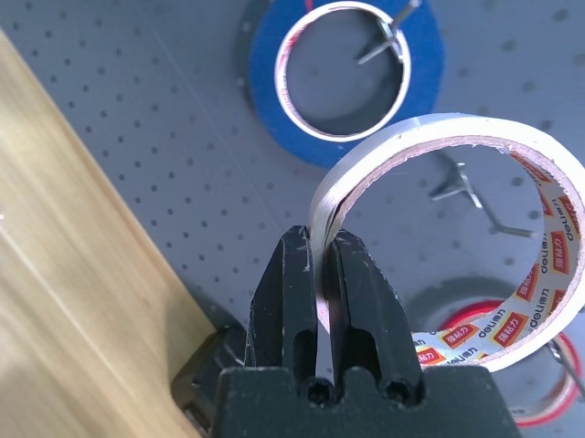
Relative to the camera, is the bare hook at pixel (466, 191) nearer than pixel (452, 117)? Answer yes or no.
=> no
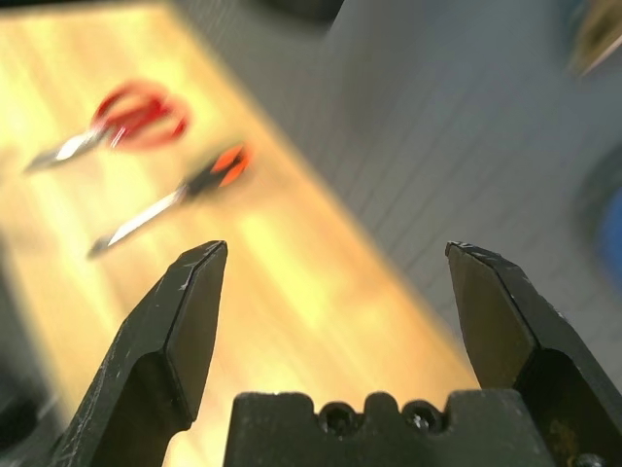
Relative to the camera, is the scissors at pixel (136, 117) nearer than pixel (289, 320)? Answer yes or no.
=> no
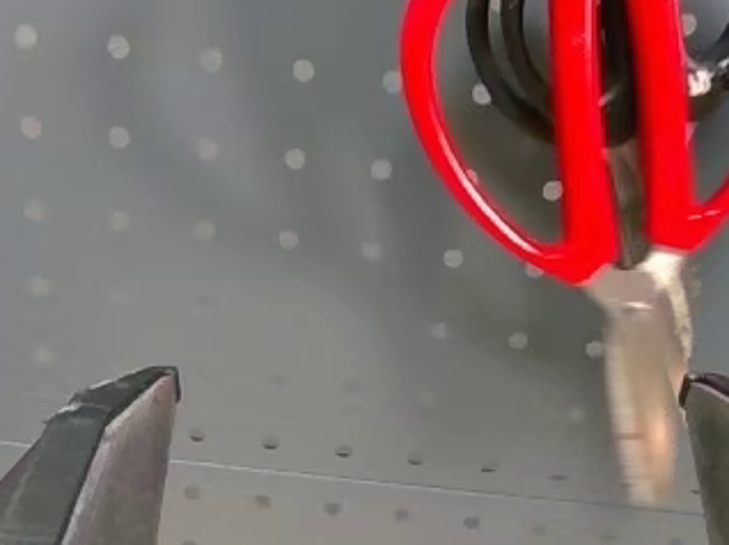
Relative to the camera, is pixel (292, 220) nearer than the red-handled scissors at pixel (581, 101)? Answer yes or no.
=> no
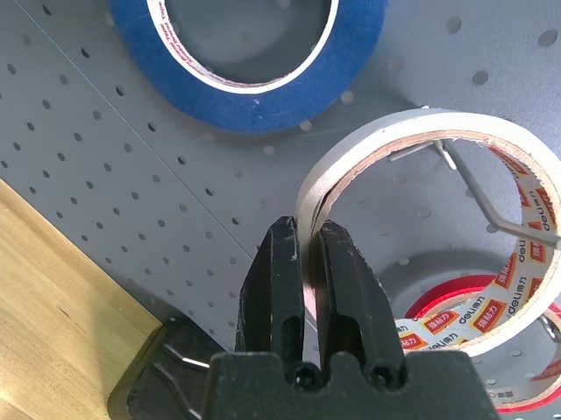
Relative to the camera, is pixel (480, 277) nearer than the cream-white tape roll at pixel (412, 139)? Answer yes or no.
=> no
